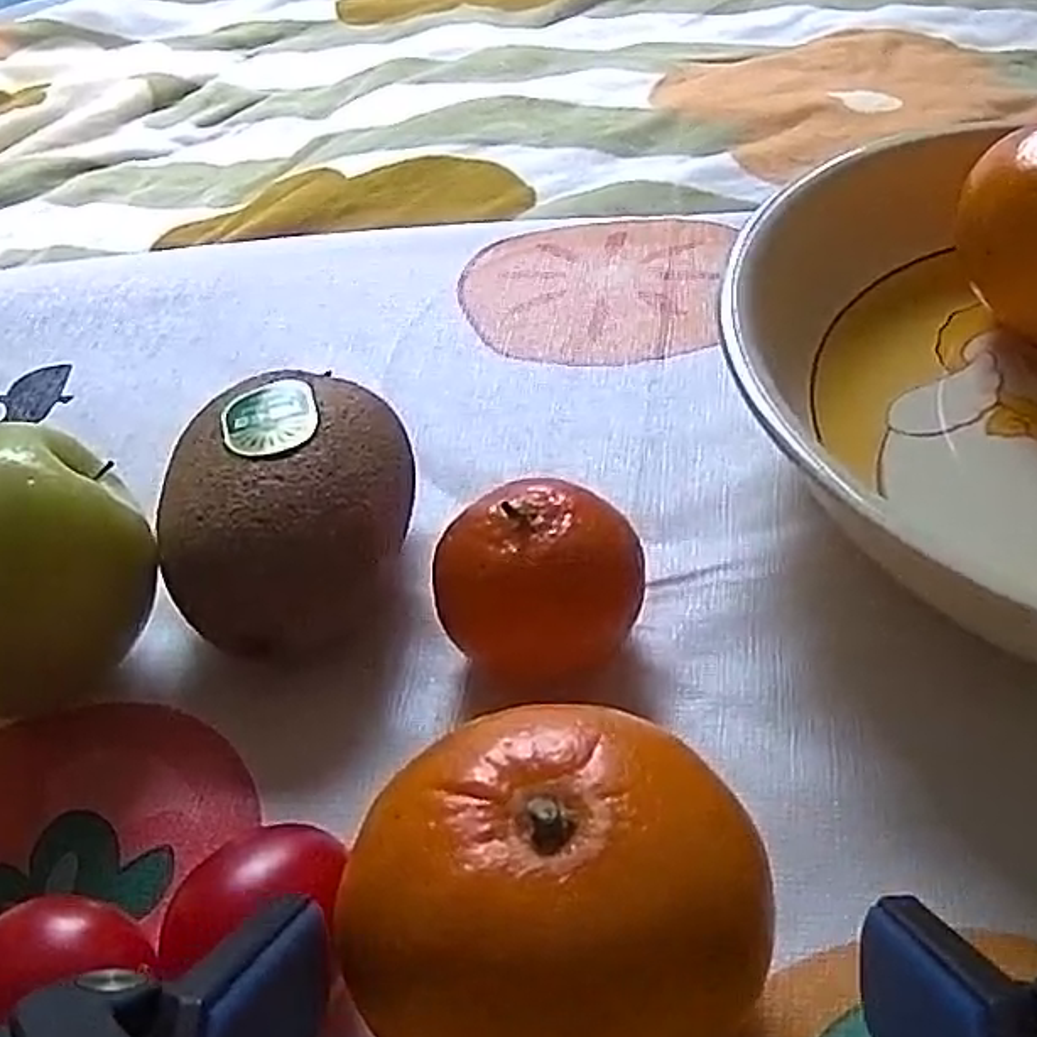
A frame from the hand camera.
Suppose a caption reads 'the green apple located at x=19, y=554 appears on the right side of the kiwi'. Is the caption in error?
yes
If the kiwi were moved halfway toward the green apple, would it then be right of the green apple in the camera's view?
yes
